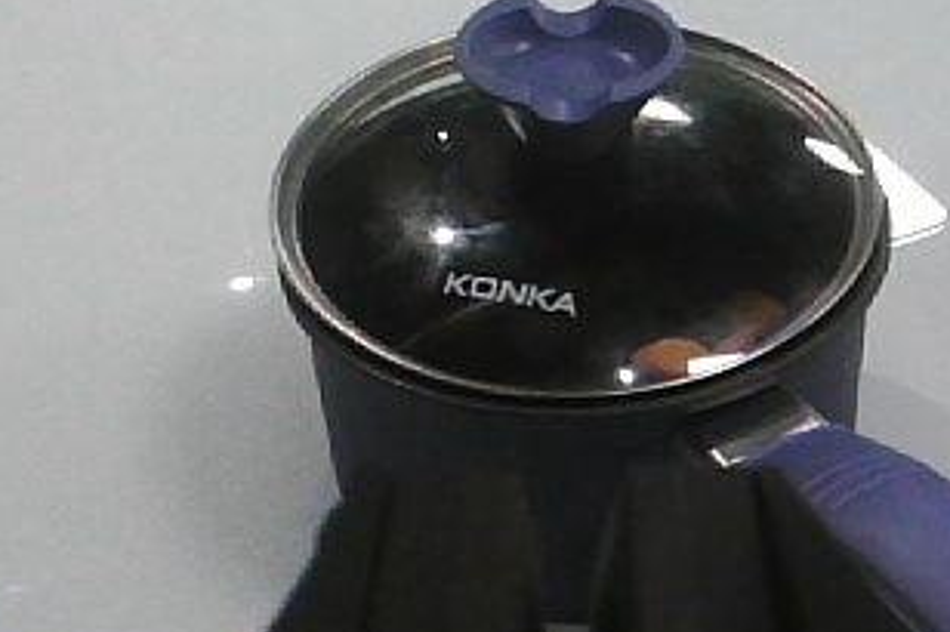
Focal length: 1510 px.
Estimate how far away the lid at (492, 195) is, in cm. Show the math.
Actual size: about 16.8 cm
Edges: (276, 195), (880, 195)
Apparent size = 880 - 276 = 604 px
Distance = focal length * actual size / apparent size = 1510 * 16.8 / 604 = 42.0 cm
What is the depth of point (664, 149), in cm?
41.8
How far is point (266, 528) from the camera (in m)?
0.449
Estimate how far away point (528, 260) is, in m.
0.388
